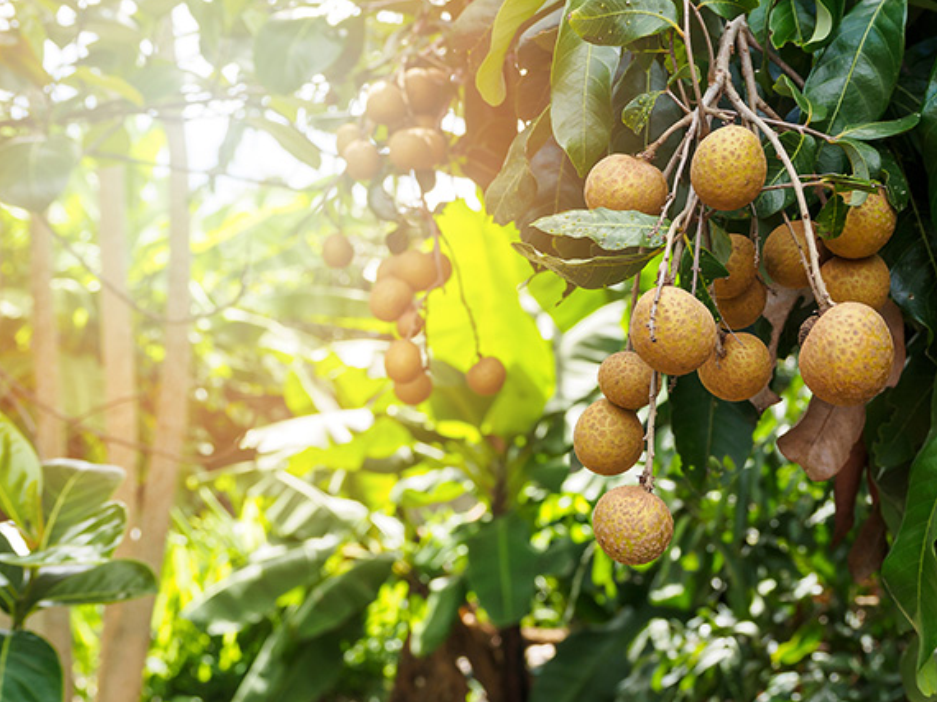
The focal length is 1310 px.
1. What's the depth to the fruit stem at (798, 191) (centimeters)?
35.7 cm
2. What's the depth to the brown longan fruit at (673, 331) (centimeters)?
36.2 cm
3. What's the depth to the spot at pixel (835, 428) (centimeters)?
45.1 cm
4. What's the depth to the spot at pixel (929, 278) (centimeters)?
45.8 cm
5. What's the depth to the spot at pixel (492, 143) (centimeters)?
55.2 cm
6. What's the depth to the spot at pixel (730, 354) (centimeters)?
39.6 cm
